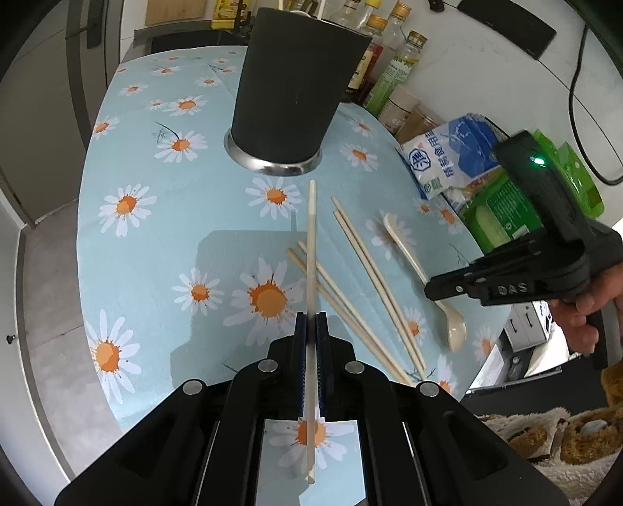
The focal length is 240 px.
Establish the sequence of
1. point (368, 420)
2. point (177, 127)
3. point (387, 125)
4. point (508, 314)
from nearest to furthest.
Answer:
point (368, 420) < point (177, 127) < point (508, 314) < point (387, 125)

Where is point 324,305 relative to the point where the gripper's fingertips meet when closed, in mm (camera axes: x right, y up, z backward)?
(9, -1, -59)

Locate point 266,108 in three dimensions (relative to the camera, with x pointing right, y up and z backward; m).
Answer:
(-0.041, 0.135, -0.180)

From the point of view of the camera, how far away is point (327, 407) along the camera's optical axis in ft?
0.219

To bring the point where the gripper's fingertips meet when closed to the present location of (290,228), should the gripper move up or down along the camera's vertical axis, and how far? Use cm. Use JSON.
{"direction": "up", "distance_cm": 6.4}

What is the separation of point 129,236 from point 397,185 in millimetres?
319

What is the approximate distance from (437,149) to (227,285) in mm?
346

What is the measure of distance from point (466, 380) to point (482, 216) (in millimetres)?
246

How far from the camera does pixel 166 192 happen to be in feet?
0.621

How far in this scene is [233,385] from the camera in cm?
6.8

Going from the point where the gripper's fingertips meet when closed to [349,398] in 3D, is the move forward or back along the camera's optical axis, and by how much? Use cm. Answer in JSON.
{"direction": "back", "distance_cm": 6.1}

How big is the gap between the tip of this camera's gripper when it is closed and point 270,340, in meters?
0.050

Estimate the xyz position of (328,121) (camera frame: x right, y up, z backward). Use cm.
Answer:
(1.6, 14.4, -22.1)

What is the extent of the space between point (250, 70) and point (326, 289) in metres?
0.204

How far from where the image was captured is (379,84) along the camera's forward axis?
35.0cm

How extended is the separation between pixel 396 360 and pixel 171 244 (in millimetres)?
210

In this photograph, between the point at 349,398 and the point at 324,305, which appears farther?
the point at 324,305

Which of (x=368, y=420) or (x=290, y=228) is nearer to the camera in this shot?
(x=368, y=420)

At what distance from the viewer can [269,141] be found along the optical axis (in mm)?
211

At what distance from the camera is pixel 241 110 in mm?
196

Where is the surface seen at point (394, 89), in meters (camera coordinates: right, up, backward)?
(0.143, 0.300, -0.327)

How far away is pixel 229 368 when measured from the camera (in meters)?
0.144

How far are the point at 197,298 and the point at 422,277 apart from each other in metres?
0.209

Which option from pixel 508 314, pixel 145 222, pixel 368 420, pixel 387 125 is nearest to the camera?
pixel 368 420

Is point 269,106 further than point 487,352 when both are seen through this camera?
No

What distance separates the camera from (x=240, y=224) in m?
0.200

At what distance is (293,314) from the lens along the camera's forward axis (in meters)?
0.179
